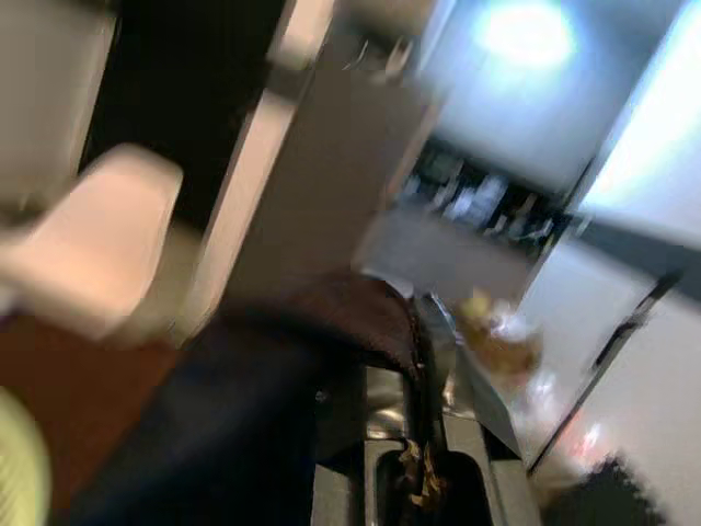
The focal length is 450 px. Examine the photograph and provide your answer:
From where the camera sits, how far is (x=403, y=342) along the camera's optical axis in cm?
8.2

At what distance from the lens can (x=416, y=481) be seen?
6.5cm

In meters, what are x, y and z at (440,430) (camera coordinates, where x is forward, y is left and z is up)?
(0.068, -0.014, -0.027)

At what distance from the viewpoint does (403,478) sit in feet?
0.214

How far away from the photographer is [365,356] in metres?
0.078

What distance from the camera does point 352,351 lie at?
0.078 m

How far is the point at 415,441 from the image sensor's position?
68 mm

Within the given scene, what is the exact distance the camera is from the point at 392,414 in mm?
69

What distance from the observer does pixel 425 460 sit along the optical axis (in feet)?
0.219

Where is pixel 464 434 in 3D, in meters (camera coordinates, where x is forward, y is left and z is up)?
(0.067, -0.017, -0.027)

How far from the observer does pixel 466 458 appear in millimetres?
63
